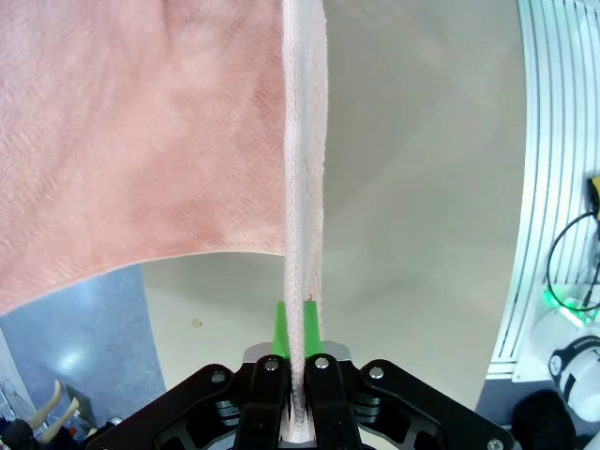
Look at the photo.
Operator: Distance of point 509,99 from the lens? In centimetres, please. Leave out the unit.
Robot: 37.5
Operator: So how far away from us is point 73,325 in this picture? In centimetres, please. Leave out the unit.
Robot: 188.9
Operator: Give the depth of point 557,121 relative to the camera. In centimetres, please. Leave out the unit.
Robot: 48.5
Operator: Say which is nearer to the lens: point 204,15 or point 168,314.
Robot: point 204,15
Operator: Camera-to-point 441,264 range? In centimetres, please. Leave out the unit.
Robot: 44.9
